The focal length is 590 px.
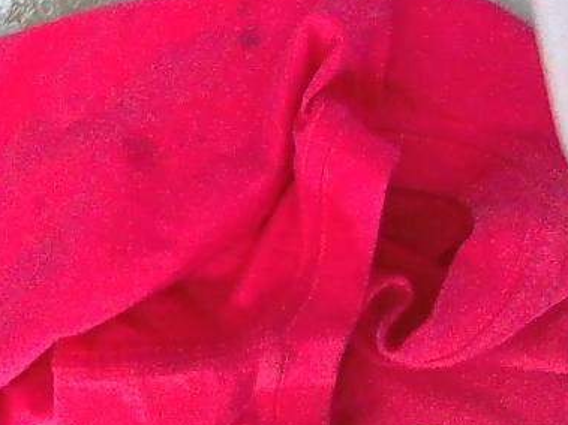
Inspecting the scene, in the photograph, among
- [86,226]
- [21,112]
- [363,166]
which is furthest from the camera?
[21,112]

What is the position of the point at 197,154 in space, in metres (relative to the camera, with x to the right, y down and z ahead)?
(-0.033, -0.021, 0.218)

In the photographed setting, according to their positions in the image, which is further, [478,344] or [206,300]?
[206,300]

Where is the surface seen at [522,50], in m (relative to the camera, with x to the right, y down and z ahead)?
(0.080, -0.055, 0.207)

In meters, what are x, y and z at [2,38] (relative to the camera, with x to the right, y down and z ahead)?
(-0.124, -0.077, 0.252)

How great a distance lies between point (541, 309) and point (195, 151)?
130 millimetres

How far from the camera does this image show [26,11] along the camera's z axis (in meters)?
0.252

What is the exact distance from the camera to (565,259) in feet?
0.612

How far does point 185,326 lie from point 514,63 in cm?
14.8

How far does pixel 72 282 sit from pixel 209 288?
0.164 ft

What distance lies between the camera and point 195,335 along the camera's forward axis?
21.1 cm

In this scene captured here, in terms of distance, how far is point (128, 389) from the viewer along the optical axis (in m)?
0.202

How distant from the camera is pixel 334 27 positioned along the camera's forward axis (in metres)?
0.202

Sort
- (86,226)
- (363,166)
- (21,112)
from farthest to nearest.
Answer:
(21,112)
(86,226)
(363,166)

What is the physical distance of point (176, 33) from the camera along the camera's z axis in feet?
0.766

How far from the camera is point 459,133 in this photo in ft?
0.694

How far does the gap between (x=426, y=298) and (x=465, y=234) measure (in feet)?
0.088

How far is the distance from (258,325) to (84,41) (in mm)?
138

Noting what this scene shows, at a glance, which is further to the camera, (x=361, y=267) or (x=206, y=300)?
(x=206, y=300)

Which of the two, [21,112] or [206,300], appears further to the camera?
[21,112]

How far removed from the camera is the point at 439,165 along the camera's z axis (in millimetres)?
213

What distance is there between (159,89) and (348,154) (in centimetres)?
8.3

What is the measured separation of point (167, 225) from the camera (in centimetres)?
20.9
